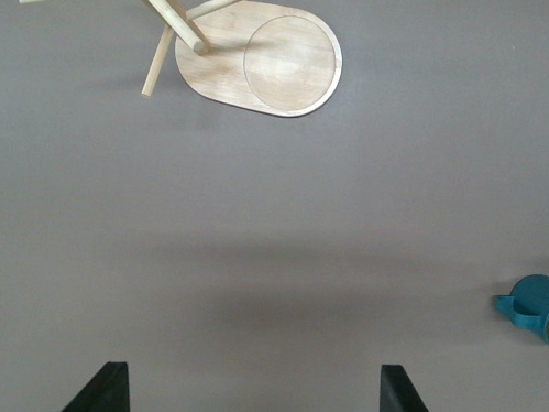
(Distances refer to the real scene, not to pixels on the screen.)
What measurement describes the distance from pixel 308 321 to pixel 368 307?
8.7cm

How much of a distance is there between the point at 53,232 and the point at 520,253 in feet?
2.165

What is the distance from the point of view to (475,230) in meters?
0.581

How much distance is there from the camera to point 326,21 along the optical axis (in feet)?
1.826

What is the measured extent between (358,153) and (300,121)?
0.088 metres

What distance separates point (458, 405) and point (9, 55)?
31.65 inches

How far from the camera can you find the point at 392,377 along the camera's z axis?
13.7cm

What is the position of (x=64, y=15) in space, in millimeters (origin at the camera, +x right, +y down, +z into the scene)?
(-280, -253, 573)

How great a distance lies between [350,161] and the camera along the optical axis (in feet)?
1.896

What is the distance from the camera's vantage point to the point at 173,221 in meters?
0.600

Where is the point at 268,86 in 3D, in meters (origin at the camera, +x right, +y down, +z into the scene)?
(-0.007, -0.157, 0.563)

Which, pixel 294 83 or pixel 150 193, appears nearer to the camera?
pixel 294 83

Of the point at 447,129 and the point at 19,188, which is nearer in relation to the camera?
the point at 447,129

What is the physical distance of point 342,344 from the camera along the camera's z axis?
611 millimetres

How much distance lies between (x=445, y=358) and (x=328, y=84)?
0.422 metres

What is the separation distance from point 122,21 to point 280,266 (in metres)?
0.392

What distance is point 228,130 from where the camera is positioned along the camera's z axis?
581 mm

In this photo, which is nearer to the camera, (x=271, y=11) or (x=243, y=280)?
(x=271, y=11)

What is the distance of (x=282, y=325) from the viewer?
0.612m

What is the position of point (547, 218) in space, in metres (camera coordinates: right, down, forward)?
(0.376, 0.017, 0.575)

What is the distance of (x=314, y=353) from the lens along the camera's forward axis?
615mm
